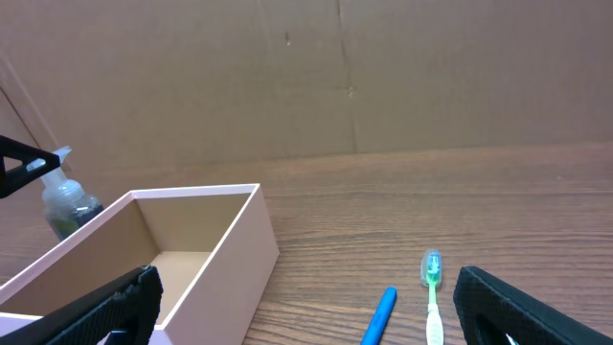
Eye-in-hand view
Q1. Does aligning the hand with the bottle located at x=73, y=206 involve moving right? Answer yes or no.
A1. No.

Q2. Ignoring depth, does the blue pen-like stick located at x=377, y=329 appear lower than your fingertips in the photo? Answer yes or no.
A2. Yes.

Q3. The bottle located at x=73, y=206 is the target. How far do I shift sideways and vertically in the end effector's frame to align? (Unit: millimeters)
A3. It's 295 mm left and 132 mm down.

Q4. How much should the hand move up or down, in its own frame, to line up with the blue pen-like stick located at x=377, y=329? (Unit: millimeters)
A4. It's 163 mm down.

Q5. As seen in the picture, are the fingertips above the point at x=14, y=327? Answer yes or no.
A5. Yes.

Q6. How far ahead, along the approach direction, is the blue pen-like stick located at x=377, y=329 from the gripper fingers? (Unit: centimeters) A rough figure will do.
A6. Something like 11 cm.

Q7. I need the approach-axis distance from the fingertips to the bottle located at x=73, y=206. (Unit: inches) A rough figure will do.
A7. 10 in along the approach axis.

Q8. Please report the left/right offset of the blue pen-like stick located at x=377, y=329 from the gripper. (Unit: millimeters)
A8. About 63 mm right.

